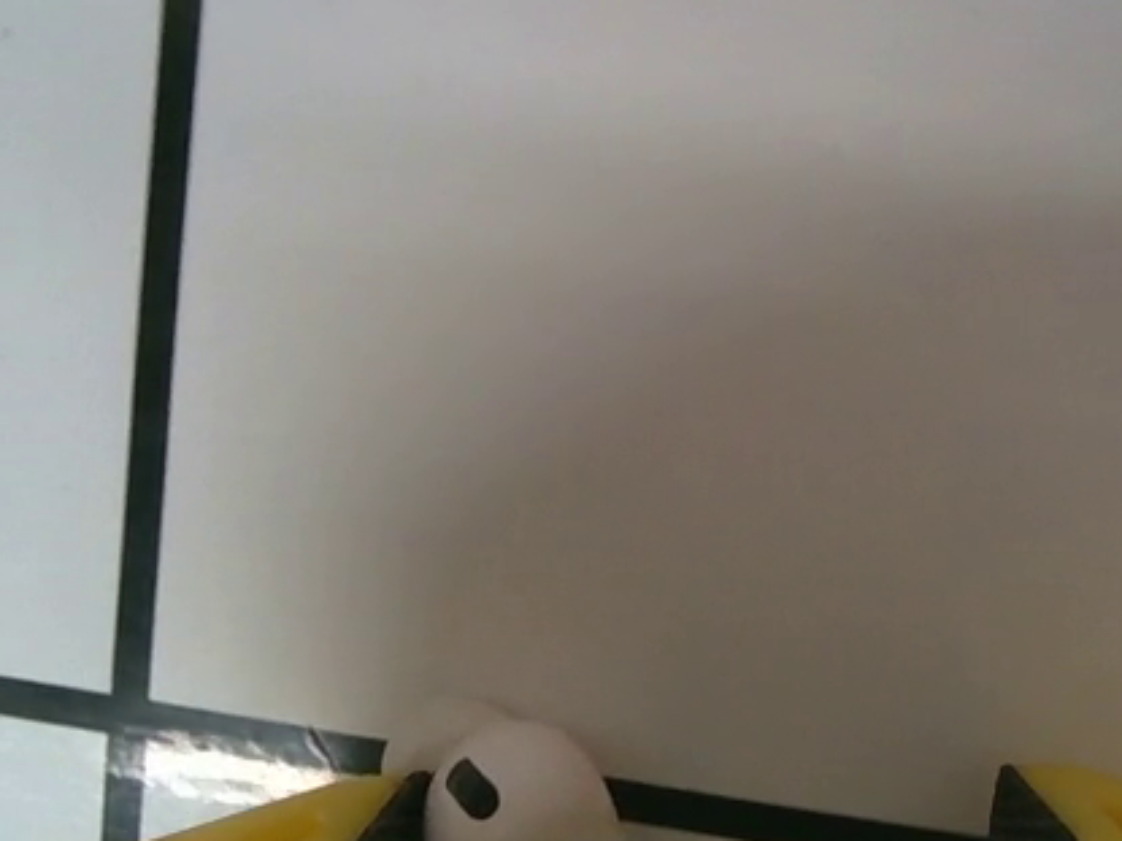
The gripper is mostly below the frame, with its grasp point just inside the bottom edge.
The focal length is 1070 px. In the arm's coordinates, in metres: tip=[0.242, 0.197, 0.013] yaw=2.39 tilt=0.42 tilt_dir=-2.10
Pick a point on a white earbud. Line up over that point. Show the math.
White earbud: pixel (512, 839)
Spot straight below the gripper: (714, 804)
Offset right in the picture ≈ -0.016 m
Offset up in the picture ≈ 0.001 m
Picture right, in the arm's axes = (cos(yaw), sin(yaw)) = (cos(2.39), sin(2.39)) = (-0.731, 0.683)
Picture up, in the arm's axes = (-sin(yaw), cos(yaw)) = (-0.683, -0.731)
Move = offset right × picture right + offset up × picture up = -0.016 × (-0.731, 0.683) + 0.001 × (-0.683, -0.731) = (0.011, -0.012) m
Goal = tip + move = (0.242, 0.197) + (0.011, -0.012) = (0.253, 0.185) m
Distance to move = √(0.011² + (-0.012)²) = 0.016 m
Lined up before moving (within 0.02 m)? 0.016 < 0.02, so yes
